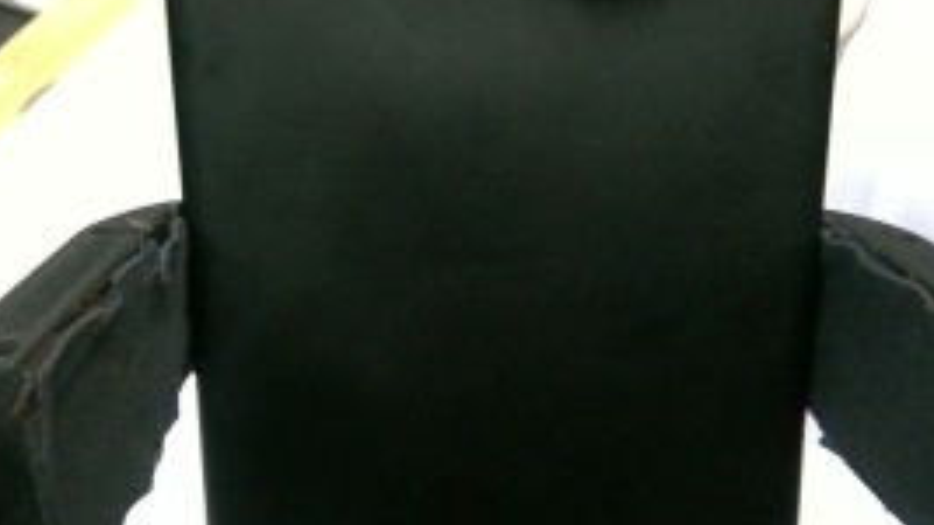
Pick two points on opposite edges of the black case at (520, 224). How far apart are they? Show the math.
Actual span ≈ 6.9 cm
Endpoints: (190, 224), (816, 224)
Apparent span = 816 - 190 = 626 px
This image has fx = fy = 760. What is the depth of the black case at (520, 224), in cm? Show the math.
Distance from the camera = focal length · actual span / apparent span = 760 · 6.9 / 626 = 8.4 cm
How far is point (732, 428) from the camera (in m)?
0.08
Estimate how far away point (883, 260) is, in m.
0.08
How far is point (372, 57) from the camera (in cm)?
8.1
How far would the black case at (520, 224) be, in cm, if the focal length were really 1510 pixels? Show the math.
Distance from the camera = focal length · actual span / apparent span = 1510 · 6.9 / 626 = 16.6 cm
